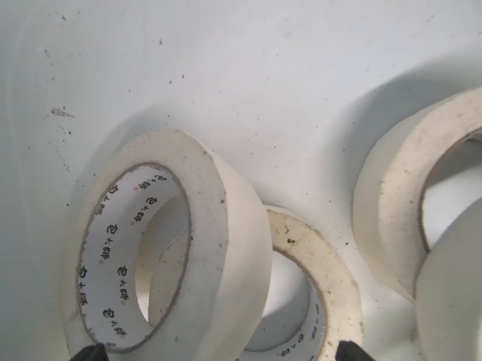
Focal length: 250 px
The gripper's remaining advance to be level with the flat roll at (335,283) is 0.03 m.
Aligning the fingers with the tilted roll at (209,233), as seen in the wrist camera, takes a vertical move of 0.04 m up.
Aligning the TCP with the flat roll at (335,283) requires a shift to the right.
